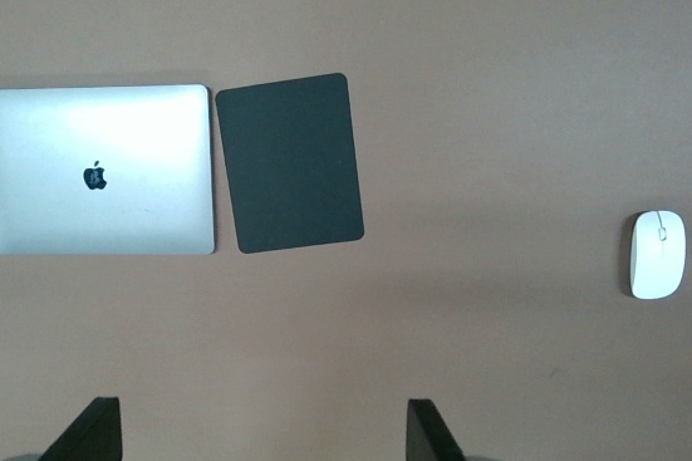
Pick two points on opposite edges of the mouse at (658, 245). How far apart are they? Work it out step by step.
Physical span ~ 11.3 cm
Opposite edges: (658, 210), (658, 298)
Span in pixels = 298 - 210 = 88 px
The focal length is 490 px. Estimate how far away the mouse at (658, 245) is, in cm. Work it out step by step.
Distance from the camera = focal length * physical span / span in pixels = 490 * 11.3 / 88 = 62.9 cm
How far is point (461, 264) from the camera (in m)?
0.628
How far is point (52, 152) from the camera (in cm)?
61.8
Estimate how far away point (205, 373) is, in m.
0.671
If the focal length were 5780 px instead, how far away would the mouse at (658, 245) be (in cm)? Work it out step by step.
Distance from the camera = focal length * physical span / span in pixels = 5780 * 11.3 / 88 = 742.2 cm
